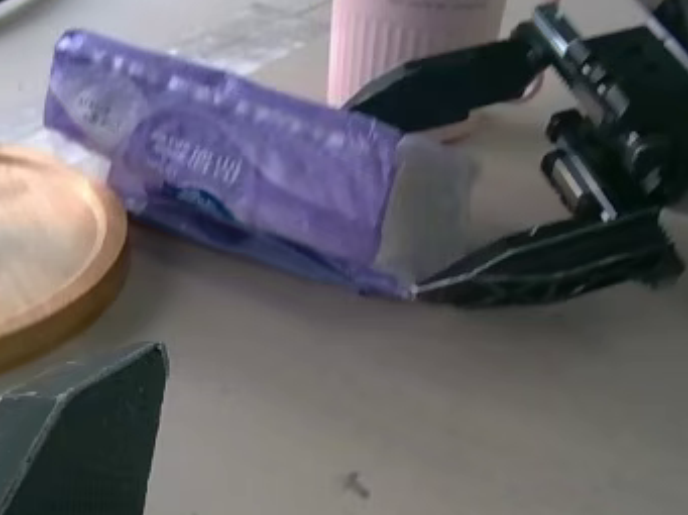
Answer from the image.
How long is the crinkly purple plastic packet at its longest point in cm? A rough figure will do. Write numbers in words. -> fourteen centimetres
How far away does the crinkly purple plastic packet sit from the point where this was shot in cm? A rough figure will do. Write numbers in words. -> twenty-two centimetres
